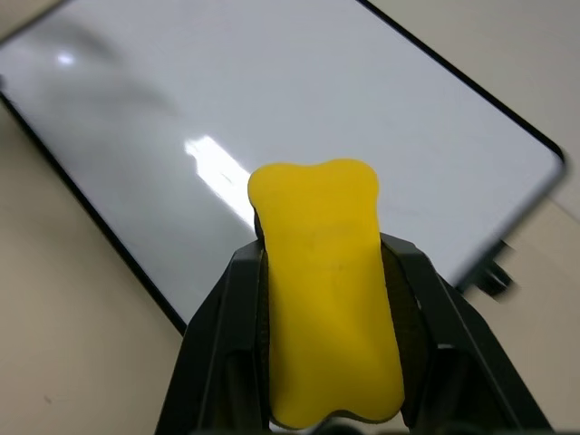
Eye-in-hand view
**Question:** How do the spot at pixel (x=453, y=79) and the spot at pixel (x=321, y=292) compare, which is closer to the camera?
**Answer:** spot at pixel (x=321, y=292)

**Question:** How far from the camera would you say the spot at pixel (x=275, y=396) is in mm? Leave out the unit.
**Answer:** 74

**Question:** What is the direct line distance between the spot at pixel (x=259, y=172) and the spot at pixel (x=321, y=292) in mm? Leave out the unit.
**Answer:** 38

**Question:** In this image, which is closer: the spot at pixel (x=137, y=267) or the spot at pixel (x=360, y=331)?
**Answer:** spot at pixel (x=360, y=331)

**Question:** How far apart are the spot at pixel (x=285, y=215) and the spot at pixel (x=453, y=79) in real space, point to point in mm? Leave out the unit.
**Answer:** 138

**Question:** Estimate depth: the spot at pixel (x=259, y=172). Report lengths in mm. Leave out the unit.
**Answer:** 101

**Question:** Guess how far the spot at pixel (x=285, y=215) is from the lens. Report lengths in mm. Leave out the unit.
**Answer:** 93

